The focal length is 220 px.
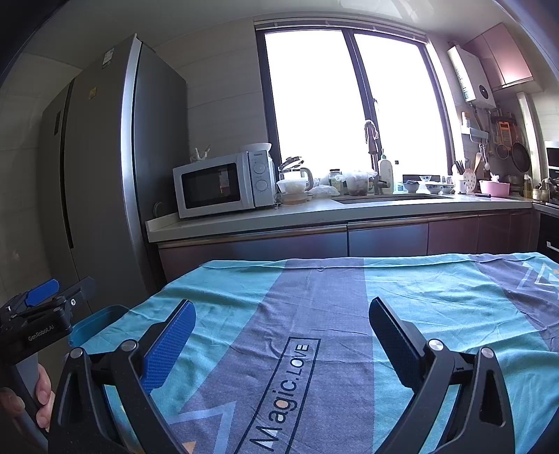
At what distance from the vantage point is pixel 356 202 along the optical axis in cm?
100.8

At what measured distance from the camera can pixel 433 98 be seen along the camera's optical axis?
3.591 ft

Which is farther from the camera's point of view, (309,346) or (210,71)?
(210,71)

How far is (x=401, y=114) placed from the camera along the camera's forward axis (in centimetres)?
117.0

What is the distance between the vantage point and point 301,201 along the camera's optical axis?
100.0 centimetres

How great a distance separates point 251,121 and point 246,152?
0.460 m

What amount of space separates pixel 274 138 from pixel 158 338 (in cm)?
133.9

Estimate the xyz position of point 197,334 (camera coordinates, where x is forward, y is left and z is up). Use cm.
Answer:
(26.0, 11.4, -12.7)

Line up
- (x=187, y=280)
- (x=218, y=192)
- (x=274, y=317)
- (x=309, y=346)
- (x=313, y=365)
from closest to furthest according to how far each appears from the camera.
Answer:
(x=313, y=365) → (x=309, y=346) → (x=274, y=317) → (x=187, y=280) → (x=218, y=192)

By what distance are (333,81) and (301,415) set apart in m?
1.626

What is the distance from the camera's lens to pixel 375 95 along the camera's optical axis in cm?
114.3

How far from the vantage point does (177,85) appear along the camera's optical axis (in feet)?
3.016

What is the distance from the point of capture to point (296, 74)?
1131 millimetres

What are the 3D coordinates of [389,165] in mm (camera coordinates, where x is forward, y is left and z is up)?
(1077, -629, 442)

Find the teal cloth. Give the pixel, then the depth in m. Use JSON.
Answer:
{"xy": [314, 314], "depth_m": 0.287}

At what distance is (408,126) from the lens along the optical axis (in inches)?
46.89

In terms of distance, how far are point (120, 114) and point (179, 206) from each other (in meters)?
0.513

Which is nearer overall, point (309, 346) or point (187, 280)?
point (309, 346)
